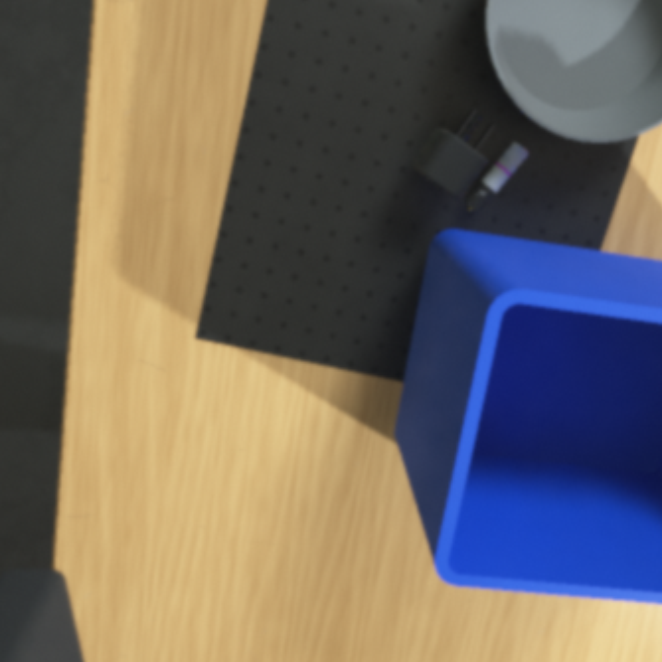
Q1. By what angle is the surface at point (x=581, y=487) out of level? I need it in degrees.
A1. 90°

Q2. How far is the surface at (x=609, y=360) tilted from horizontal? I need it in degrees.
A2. 0°

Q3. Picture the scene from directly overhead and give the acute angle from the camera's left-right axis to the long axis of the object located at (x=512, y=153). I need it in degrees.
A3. 51°

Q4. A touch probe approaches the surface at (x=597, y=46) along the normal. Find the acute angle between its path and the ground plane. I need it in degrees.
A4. 90°

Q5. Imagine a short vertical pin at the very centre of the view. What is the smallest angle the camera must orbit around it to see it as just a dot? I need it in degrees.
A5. 18°

